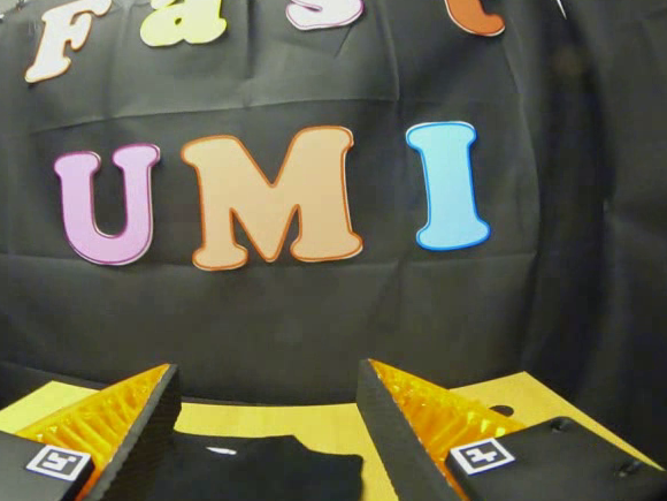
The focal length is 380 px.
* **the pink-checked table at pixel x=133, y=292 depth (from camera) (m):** not visible
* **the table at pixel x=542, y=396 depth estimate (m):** 0.714
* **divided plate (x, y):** not in frame
